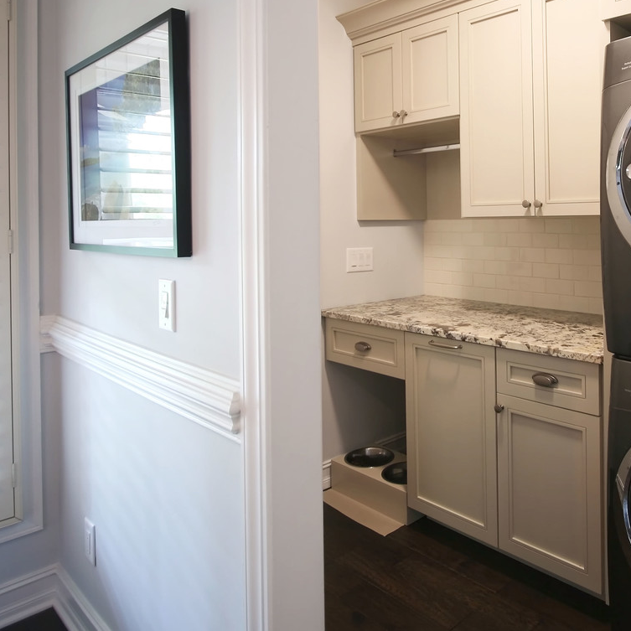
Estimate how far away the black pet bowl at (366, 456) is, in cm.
308.8
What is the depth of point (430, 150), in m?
3.056
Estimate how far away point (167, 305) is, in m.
1.430
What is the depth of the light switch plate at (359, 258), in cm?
315.2
